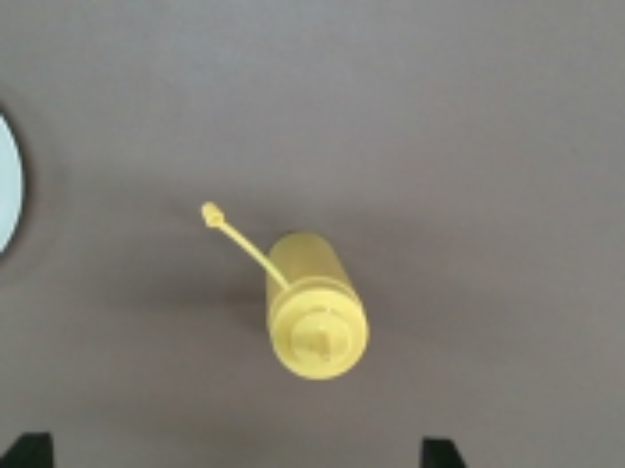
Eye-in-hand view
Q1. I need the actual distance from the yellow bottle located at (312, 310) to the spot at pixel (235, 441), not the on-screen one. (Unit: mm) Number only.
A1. 257

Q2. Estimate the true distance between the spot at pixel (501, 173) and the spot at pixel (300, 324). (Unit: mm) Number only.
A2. 263

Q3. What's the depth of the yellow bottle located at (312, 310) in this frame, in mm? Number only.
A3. 390

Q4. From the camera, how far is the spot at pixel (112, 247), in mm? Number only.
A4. 536

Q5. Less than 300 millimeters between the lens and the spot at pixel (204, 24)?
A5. no

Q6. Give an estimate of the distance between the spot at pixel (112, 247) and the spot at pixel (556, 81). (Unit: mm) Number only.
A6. 408

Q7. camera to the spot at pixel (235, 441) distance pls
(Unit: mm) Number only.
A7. 588

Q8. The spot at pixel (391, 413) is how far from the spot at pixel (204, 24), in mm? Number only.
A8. 389

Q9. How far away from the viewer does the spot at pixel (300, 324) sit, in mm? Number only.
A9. 388

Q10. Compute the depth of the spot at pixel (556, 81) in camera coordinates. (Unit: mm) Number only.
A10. 541

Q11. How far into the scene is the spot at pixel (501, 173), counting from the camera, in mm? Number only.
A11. 554

